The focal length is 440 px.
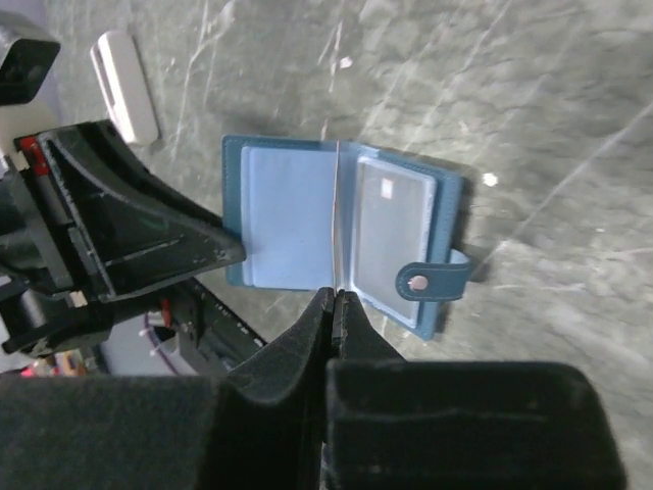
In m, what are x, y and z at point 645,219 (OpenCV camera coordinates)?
(0.132, -0.010, 0.173)

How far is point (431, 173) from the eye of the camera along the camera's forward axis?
0.23 metres

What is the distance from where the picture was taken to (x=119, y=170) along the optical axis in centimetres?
28.0

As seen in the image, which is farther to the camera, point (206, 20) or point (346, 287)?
point (206, 20)

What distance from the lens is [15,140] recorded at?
24.4 centimetres

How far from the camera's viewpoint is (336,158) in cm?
26.6

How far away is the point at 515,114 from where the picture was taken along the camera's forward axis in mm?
199

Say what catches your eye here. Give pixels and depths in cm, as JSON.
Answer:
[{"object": "open blue card holder", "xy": [290, 219], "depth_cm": 28.1}]

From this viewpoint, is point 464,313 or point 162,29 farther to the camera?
point 162,29

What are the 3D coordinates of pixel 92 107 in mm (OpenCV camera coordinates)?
(-285, -167, 556)

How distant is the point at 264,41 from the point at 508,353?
0.26m

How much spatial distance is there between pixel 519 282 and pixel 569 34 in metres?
0.12

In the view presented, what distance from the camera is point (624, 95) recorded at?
0.547 ft

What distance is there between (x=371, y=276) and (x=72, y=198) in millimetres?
176

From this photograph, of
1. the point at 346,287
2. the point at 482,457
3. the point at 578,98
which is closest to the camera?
the point at 482,457

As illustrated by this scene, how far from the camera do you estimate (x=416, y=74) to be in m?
0.23

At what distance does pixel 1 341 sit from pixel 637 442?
1.616 ft

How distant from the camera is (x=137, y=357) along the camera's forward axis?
679 millimetres
